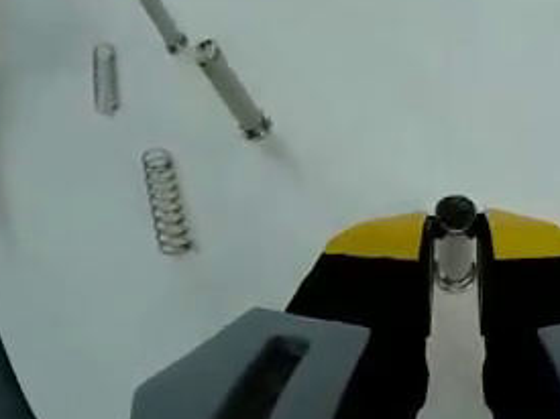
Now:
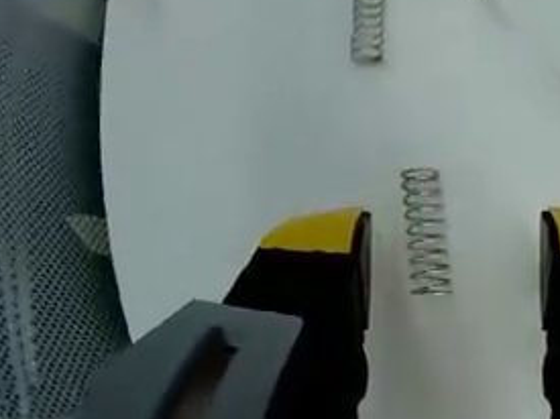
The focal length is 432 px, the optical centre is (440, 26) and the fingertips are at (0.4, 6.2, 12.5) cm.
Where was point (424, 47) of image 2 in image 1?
[223, 218]
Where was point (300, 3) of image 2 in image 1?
[109, 206]
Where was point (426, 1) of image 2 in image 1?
[215, 166]
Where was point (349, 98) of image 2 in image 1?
[173, 290]
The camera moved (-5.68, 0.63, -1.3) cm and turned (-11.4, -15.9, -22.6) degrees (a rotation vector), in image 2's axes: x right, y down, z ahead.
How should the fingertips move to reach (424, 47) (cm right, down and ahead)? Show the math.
Match in image 1: (223, 218)
Lens distortion: too large to triangulate
Depth by eye ≈ 20.2 cm
Right of the camera = (x − centre x) × depth ÷ focal length = (424 − 440) × 20.2 ÷ 432 = -0.7 cm
Down from the camera = (y − centre y) × depth ÷ focal length = (47 − 26) × 20.2 ÷ 432 = 1.0 cm
Offset = (right, down, depth) − fingertips = (-0.7, 1.0, 20.2) − (0.4, 6.2, 12.5) = (-1.1, -5.2, 7.7) cm
Between the fingers? no
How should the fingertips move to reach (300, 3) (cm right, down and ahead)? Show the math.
Match in image 1: (109, 206)
Lens distortion: too large to triangulate
Depth by eye ≈ 21.8 cm
Right of the camera ≈ -7.4 cm
Down from the camera ≈ -1.2 cm
Offset = (right, down, depth) − fingertips = (-7.4, -1.2, 21.8) − (0.4, 6.2, 12.5) = (-7.8, -7.4, 9.3) cm
Between the fingers? no
